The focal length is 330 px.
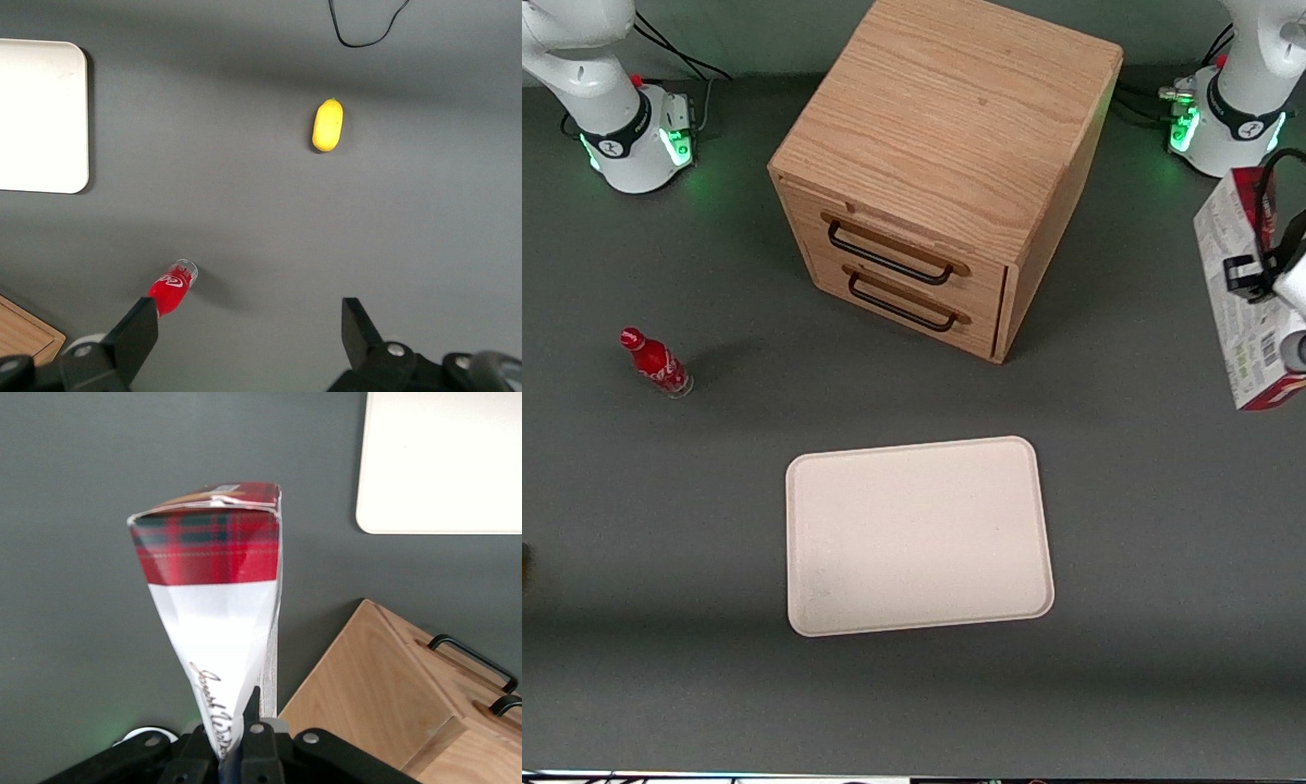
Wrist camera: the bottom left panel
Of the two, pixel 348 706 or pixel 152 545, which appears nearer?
pixel 152 545

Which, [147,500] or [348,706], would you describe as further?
[147,500]

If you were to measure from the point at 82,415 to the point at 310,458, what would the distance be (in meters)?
0.358

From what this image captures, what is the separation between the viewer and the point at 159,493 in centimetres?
55.1

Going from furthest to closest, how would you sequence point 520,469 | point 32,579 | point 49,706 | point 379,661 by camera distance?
point 49,706 → point 32,579 → point 520,469 → point 379,661

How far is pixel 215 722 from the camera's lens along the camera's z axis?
10.4 cm

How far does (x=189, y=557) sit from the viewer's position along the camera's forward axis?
0.287ft

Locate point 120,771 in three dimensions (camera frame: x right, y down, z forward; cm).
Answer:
(-4.1, 5.3, 9.4)

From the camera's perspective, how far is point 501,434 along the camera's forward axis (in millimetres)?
509

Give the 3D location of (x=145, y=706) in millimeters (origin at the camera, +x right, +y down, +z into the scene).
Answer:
(-250, 255, 706)

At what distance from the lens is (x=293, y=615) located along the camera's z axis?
2.048 ft

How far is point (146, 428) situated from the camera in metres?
0.517

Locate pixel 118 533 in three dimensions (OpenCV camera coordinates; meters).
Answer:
(-0.249, -0.095, 0.575)

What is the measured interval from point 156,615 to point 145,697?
0.652ft

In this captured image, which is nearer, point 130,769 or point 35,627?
point 130,769

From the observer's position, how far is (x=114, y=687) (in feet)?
2.262

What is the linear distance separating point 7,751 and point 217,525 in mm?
967

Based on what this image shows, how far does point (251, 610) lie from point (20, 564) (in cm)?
66.4

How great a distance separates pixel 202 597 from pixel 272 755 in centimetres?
5.1

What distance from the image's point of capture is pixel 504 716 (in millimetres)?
385

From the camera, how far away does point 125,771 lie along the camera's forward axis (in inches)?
3.74

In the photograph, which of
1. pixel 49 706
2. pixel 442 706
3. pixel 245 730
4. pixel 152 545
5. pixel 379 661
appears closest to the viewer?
pixel 152 545

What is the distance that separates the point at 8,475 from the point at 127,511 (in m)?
0.194
